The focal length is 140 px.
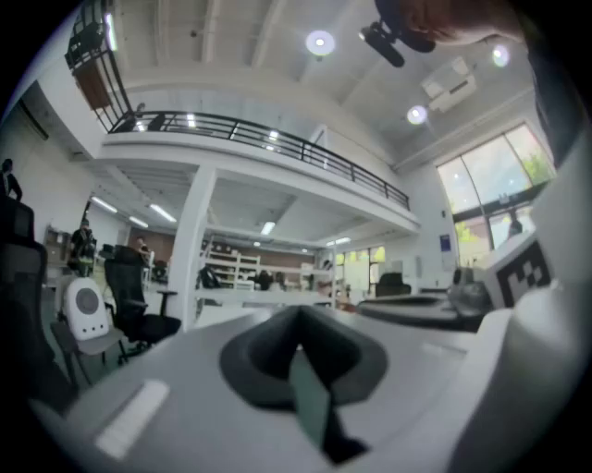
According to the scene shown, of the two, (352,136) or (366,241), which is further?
(366,241)

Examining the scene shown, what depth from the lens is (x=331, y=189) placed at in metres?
2.241

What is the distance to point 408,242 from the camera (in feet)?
12.407

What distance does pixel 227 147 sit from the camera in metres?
1.587

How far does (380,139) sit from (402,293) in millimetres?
4845

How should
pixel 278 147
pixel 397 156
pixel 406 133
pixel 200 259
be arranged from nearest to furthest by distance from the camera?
pixel 200 259 → pixel 278 147 → pixel 406 133 → pixel 397 156

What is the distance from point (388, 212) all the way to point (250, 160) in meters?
3.030

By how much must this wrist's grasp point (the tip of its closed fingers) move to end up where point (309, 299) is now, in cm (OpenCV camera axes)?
(15.8, 82.2, 174.2)

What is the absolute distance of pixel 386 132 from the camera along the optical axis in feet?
11.378

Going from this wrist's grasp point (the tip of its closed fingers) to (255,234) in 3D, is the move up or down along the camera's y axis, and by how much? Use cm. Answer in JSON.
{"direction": "up", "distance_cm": 9.5}

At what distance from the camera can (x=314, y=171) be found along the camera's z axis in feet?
6.751

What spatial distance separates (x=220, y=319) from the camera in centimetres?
78.9

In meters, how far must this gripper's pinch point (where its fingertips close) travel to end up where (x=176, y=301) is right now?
1.794

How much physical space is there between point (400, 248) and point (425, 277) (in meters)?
1.224

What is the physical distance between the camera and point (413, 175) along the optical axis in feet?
12.385

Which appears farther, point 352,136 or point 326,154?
point 352,136

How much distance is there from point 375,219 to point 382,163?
269.6 centimetres

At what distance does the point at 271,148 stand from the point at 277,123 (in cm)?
267.0

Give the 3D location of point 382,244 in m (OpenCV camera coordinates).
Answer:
(3.165, 0.260, 4.737)

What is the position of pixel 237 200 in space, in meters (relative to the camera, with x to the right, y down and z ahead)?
(-1.368, -0.832, 2.975)

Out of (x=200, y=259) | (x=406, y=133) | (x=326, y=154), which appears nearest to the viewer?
(x=200, y=259)

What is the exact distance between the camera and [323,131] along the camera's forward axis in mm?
3224

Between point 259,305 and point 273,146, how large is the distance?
3251 millimetres

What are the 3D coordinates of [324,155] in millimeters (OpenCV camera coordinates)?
(544, -1673, 2585)

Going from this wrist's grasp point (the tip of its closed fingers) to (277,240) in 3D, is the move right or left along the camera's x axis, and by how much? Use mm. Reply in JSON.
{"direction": "left", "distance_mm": 278}

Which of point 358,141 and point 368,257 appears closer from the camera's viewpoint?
point 358,141

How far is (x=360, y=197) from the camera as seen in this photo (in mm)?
2506
